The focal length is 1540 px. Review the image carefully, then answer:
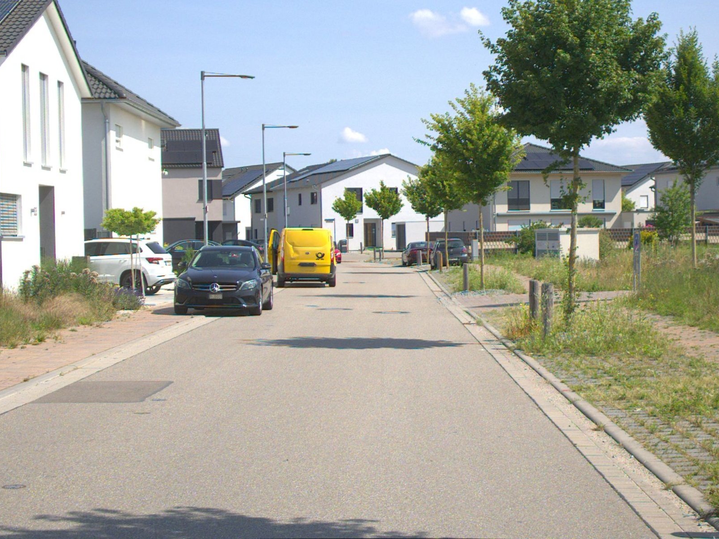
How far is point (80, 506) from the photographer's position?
29.4ft

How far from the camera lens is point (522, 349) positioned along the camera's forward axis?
2124 centimetres

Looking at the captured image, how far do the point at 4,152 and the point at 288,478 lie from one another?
81.4ft

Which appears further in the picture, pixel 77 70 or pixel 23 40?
pixel 77 70

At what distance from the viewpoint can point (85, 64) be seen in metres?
40.9

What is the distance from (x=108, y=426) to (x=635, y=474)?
15.2ft

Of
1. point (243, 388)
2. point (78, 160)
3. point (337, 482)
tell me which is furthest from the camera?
point (78, 160)

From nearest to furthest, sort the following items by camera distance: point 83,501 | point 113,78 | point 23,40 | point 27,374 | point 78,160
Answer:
point 83,501, point 27,374, point 23,40, point 78,160, point 113,78

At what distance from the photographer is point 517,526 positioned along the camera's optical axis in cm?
836

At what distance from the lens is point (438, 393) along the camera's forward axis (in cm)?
1559

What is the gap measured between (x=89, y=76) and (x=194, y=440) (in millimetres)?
30967

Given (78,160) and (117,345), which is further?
(78,160)

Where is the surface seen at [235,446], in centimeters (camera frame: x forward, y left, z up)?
(1154, 93, -131)

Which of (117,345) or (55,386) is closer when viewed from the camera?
(55,386)

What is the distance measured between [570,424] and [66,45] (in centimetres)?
2842

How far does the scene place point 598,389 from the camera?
15.4 m

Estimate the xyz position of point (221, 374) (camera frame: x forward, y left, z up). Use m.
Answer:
(17.68, 1.59, -1.19)

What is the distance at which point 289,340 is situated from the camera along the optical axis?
77.7 feet

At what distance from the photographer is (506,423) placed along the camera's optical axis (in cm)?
1301

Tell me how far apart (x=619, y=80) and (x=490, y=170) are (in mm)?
21770

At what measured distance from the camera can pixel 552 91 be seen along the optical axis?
21501mm

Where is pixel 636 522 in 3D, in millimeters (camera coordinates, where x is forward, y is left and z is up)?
(8507, -1534, -1389)

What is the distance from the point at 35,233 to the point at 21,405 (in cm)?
2139
